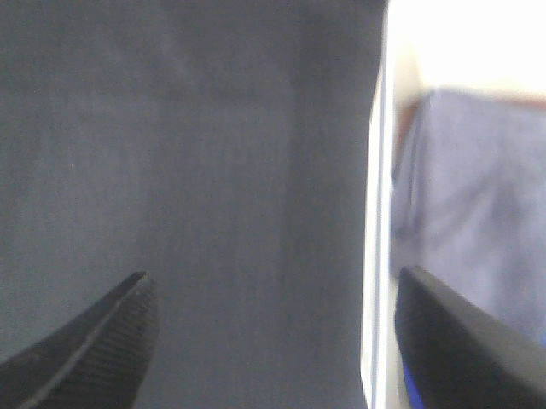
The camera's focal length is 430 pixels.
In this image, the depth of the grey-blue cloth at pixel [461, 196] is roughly 43.6 centimetres.
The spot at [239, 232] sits 46.3 centimetres from the camera.
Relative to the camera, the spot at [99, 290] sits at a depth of 46.1 centimetres.
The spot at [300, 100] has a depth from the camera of 49.7 centimetres.
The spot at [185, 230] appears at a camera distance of 47.0 centimetres.
